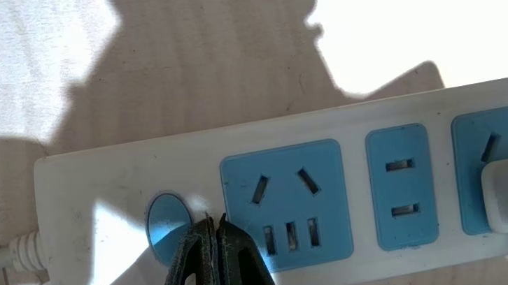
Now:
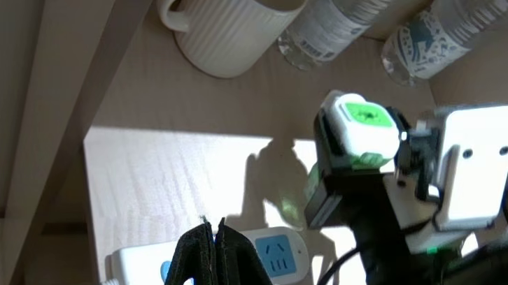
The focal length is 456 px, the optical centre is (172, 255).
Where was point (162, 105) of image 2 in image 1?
out of view
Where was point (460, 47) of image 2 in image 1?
out of view
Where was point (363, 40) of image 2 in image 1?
out of view
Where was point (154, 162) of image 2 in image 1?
out of view
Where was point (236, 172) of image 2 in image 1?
out of view
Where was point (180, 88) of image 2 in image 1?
out of view
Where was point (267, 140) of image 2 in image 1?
out of view
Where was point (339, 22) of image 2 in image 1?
out of view
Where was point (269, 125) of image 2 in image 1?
out of view
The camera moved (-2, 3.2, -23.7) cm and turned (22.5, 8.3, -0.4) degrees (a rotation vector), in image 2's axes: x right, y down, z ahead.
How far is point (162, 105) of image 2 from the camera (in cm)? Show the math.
Same point in image 1: out of view, so can't triangulate
Depth by eye ≈ 41.3 cm
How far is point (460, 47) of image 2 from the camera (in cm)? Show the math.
Same point in image 1: out of view, so can't triangulate
Depth by eye ≈ 49.7 cm
